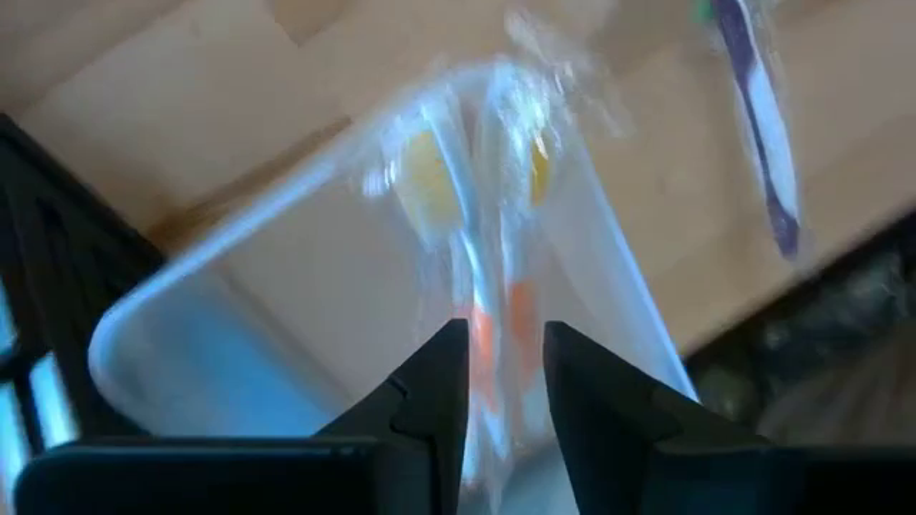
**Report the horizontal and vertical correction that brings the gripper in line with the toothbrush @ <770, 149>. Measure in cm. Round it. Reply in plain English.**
13 cm right and 3 cm up in the gripper's frame.

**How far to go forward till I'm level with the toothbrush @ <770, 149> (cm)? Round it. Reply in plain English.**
Still 11 cm.

